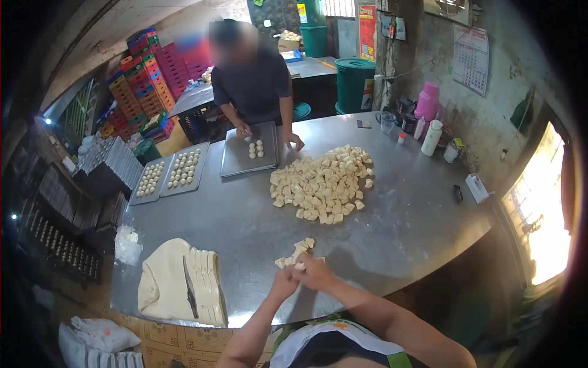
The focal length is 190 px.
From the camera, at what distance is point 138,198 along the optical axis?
106.7 centimetres

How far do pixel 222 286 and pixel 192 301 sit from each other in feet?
0.51

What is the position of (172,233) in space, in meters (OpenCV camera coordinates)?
(-0.639, 0.257, 0.873)

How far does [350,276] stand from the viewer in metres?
0.66

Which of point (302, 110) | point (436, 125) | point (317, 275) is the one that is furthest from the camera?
point (302, 110)

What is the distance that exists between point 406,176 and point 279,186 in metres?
0.71

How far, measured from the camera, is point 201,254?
2.443 feet

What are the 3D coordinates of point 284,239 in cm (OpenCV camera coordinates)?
(-1.5, 22.6, 79.5)

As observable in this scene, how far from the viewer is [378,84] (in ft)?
4.10

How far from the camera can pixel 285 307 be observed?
61.3 cm

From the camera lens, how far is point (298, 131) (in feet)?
3.94

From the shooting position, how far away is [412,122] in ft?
3.40

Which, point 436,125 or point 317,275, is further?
point 436,125

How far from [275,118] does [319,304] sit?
3.669ft

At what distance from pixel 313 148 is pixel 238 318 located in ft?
3.23

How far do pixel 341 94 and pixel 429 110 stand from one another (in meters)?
1.00

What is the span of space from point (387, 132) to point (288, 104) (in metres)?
0.70

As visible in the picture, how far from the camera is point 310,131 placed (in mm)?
1204

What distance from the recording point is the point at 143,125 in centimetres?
332.0

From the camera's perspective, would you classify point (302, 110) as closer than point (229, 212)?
No

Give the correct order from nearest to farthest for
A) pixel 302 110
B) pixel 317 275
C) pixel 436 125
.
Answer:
1. pixel 317 275
2. pixel 436 125
3. pixel 302 110

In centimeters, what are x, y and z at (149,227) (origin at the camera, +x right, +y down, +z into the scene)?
(-84.9, 24.9, 90.3)
